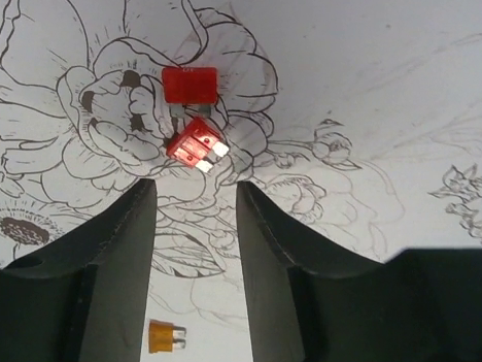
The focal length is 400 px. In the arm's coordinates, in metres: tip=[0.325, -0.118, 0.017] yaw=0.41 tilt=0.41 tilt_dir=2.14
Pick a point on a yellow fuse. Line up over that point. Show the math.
Yellow fuse: at (165, 336)
Going straight down, the gripper lands at: (185, 169)
Gap right in the picture ≈ -0.012 m
Gap up in the picture ≈ -0.101 m
Picture right, in the arm's axes = (cos(yaw), sin(yaw)) = (cos(0.41), sin(0.41)) = (0.917, 0.399)
Picture up, in the arm's axes = (-sin(yaw), cos(yaw)) = (-0.399, 0.917)
Move = gap right * picture right + gap up * picture up = -0.012 * (0.917, 0.399) + (-0.101) * (-0.399, 0.917) = (0.029, -0.097) m
Target = tip + move = (0.325, -0.118) + (0.029, -0.097) = (0.354, -0.215) m
Length of the move = sqrt(0.029^2 + (-0.097)^2) = 0.101 m
Already lined up (within 0.02 m)? 0.101 >= 0.02, so no
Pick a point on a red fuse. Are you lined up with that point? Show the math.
Red fuse: at (200, 140)
Going straight down, the gripper lands at: (185, 169)
Gap right in the picture ≈ 0.005 m
Gap up in the picture ≈ 0.015 m
Picture right, in the arm's axes = (cos(yaw), sin(yaw)) = (cos(0.41), sin(0.41)) = (0.917, 0.399)
Picture up, in the arm's axes = (-sin(yaw), cos(yaw)) = (-0.399, 0.917)
Move = gap right * picture right + gap up * picture up = 0.005 * (0.917, 0.399) + 0.015 * (-0.399, 0.917) = (-0.001, 0.016) m
Target = tip + move = (0.325, -0.118) + (-0.001, 0.016) = (0.324, -0.102) m
Length of the move = sqrt((-0.001)^2 + 0.016^2) = 0.016 m
Lined up (within 0.02 m)? 0.016 < 0.02, so yes
